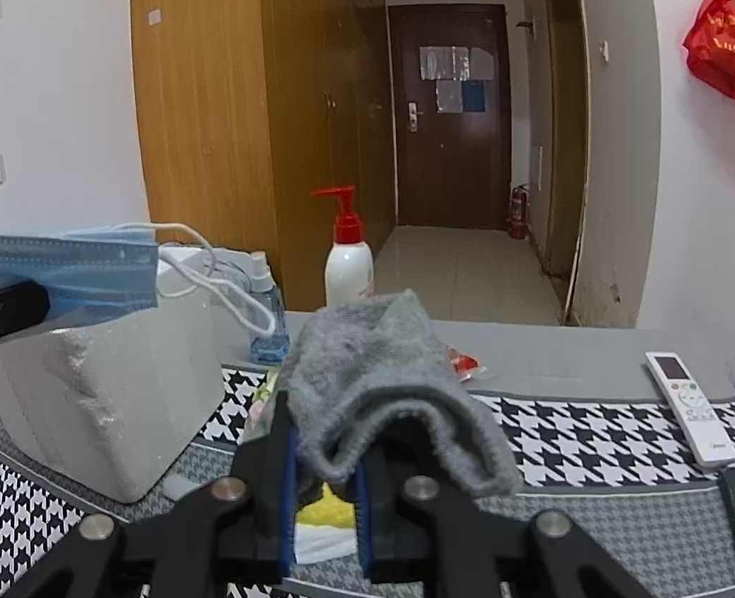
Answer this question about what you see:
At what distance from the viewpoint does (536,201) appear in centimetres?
319.5

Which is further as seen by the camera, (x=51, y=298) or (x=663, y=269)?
(x=663, y=269)

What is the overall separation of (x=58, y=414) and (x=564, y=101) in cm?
281.4

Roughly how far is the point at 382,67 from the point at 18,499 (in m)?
3.635

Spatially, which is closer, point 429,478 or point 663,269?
point 429,478

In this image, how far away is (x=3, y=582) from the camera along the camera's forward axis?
180mm

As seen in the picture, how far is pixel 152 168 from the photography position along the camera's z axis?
1527 mm

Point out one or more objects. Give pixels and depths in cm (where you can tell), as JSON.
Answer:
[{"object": "grey cloth", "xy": [379, 378]}, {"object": "checked table", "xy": [570, 428], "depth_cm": 36.4}]

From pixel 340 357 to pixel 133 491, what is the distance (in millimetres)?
270

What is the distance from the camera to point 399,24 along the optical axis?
3276 mm

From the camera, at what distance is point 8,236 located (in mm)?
122

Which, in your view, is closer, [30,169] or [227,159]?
[30,169]

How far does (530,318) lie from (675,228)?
1.181 m

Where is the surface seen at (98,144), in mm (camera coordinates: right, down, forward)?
(-954, -559, 1268)

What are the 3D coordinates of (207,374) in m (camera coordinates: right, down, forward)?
(-0.149, 0.072, 0.383)

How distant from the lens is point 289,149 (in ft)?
5.107

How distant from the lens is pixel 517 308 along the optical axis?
233.8cm

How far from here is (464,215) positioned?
12.618ft
